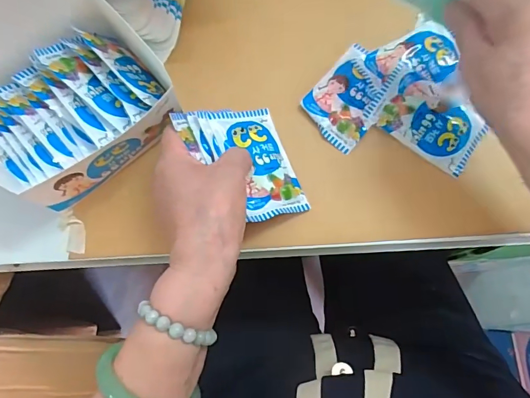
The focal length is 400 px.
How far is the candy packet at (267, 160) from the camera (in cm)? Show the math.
Opposite edges: (237, 111), (278, 215)
Physical span ≈ 9.8 cm
Span in pixels = √((278 − 237)² + (215 − 111)²) = 112 px
Depth = focal length × physical span ÷ span in pixels = 400 × 9.8 ÷ 112 = 35.0 cm
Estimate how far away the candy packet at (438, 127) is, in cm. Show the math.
Opposite edges: (389, 84), (481, 141)
Physical span ≈ 10.0 cm
Span in pixels = √((481 − 389)² + (141 − 84)²) = 108 px
Depth = focal length × physical span ÷ span in pixels = 400 × 10.0 ÷ 108 = 37.0 cm
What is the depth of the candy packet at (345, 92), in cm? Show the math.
Opposite edges: (365, 49), (305, 112)
Physical span ≈ 8.2 cm
Span in pixels = √((365 − 305)² + (112 − 49)²) = 87 px
Depth = focal length × physical span ÷ span in pixels = 400 × 8.2 ÷ 87 = 37.7 cm
